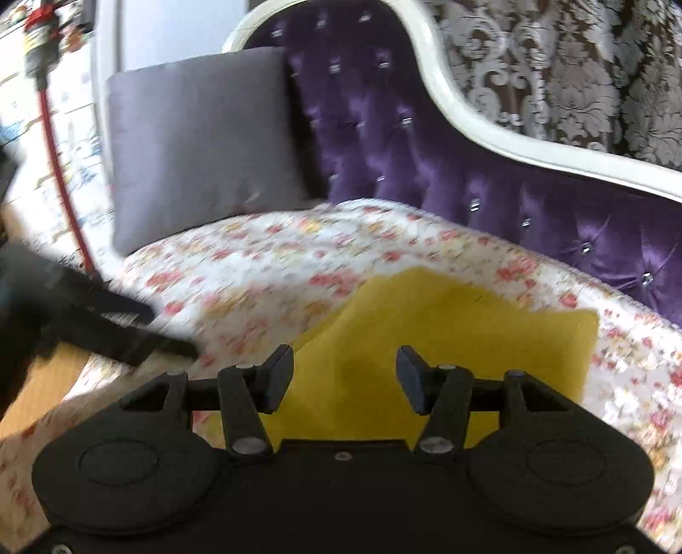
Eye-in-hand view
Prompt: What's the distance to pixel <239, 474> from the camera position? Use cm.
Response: about 4.8 cm

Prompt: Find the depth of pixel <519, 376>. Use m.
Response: about 0.084 m

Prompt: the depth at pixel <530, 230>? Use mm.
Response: about 398 mm

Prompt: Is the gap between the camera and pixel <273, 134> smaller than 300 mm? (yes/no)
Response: no

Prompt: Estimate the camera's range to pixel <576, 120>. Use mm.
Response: about 324 mm

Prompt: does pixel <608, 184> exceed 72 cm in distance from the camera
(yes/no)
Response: no

